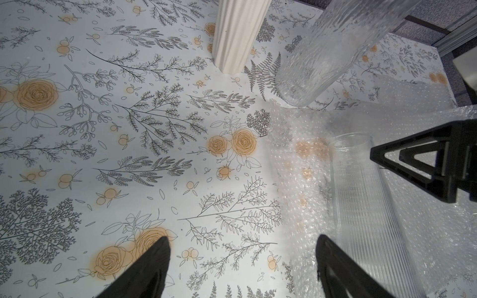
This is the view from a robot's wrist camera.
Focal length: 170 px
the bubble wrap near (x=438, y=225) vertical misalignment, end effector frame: 171 mm down.
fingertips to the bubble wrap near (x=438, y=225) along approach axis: 153 mm.
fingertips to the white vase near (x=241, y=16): 212 mm.
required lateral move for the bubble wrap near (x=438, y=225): Right.
